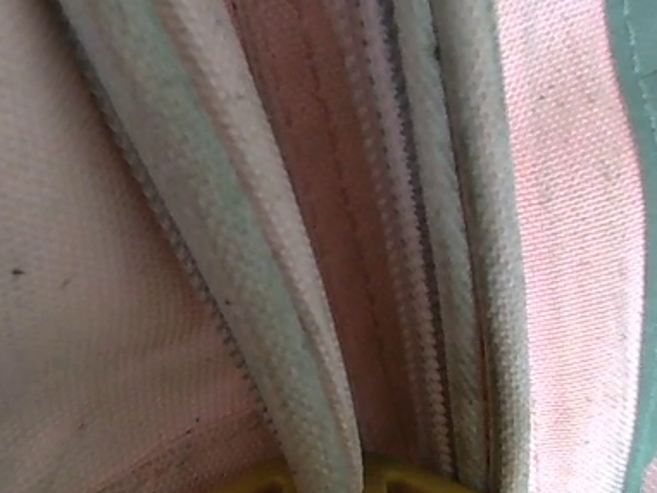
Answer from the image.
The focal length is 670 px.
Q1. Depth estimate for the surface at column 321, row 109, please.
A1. 0.07m

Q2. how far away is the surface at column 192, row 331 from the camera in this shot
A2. 0.08m

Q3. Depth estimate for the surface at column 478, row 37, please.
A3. 0.06m

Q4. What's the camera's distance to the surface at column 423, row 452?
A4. 0.09m

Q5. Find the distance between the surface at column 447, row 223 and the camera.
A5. 0.07m

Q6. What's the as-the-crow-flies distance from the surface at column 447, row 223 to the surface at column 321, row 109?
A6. 0.02m

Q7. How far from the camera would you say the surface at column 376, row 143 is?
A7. 0.07m

